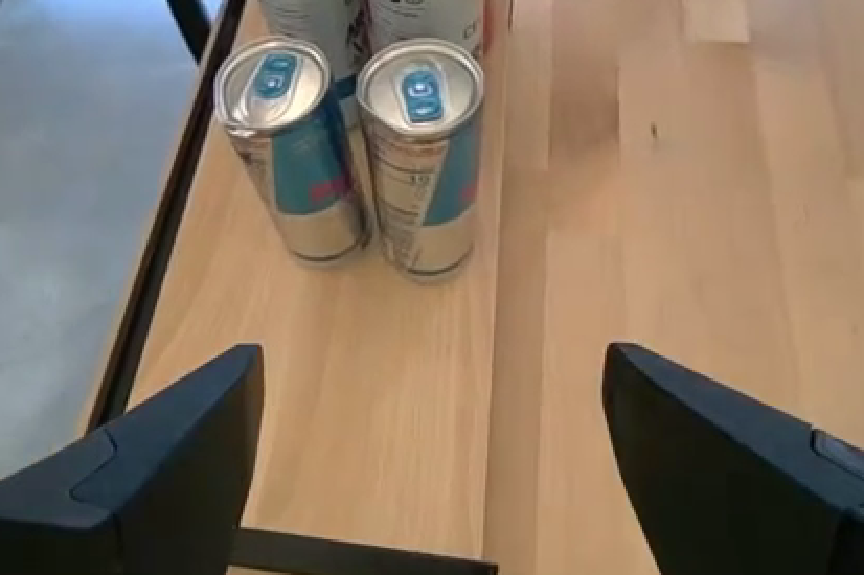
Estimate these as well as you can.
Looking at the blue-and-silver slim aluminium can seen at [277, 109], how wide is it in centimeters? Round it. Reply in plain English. My estimate is 5 centimetres.
